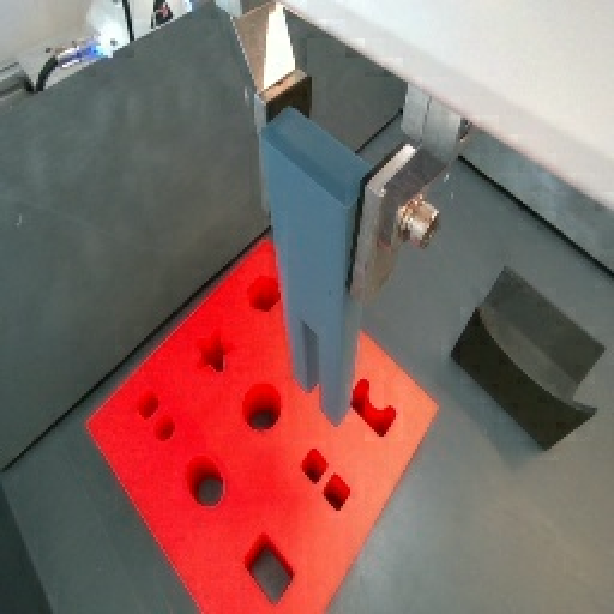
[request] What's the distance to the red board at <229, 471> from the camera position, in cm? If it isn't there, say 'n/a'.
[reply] 31.7 cm
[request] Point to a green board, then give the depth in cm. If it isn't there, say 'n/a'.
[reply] n/a
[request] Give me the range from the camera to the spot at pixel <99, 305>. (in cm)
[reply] 39.0 cm
